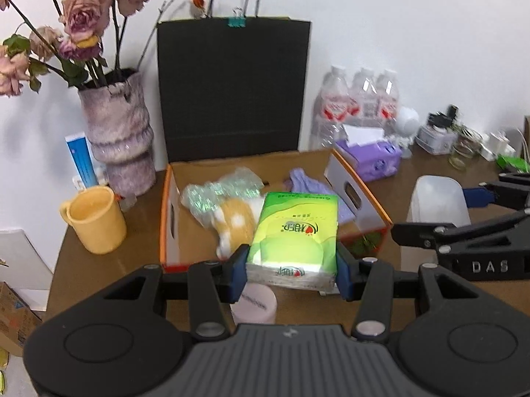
### A robot must reject the incorrect claim about distance to the camera. Which does it reject: the yellow mug @ (x=96, y=220) is nearer or the green tissue pack @ (x=294, y=235) is nearer?
The yellow mug is nearer.

### Which border of the image, left or right, is nearer to the yellow mug @ (x=96, y=220)?
Left.

### Which side edge of the image is the orange cardboard box @ (x=167, y=222) not close to, left or right?
Right.

### Turn the picture upside down. Is the yellow mug @ (x=96, y=220) now to the left or right of the green tissue pack @ (x=294, y=235)?
Right.

